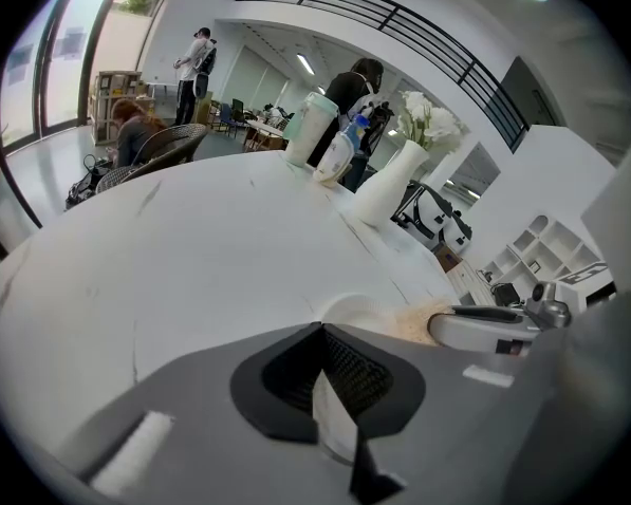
farther from camera: the spot at pixel column 391, row 241 or the spot at pixel column 200, row 301?
Answer: The spot at pixel column 391, row 241 is more distant.
How far off is the sponge at column 410, row 319 from whoever took this picture?
Answer: The depth is 14.4 cm.
Out of the plate at column 355, row 309 and the spot at pixel column 228, row 145, which is closer in?
Answer: The plate at column 355, row 309, I think.
distance from camera to the spot at pixel column 359, row 253?
Answer: Roughly 24.7 cm.
How big is the depth gap between the spot at pixel column 398, row 195 and the spot at pixel column 193, row 236?
Answer: 18.8 cm farther.
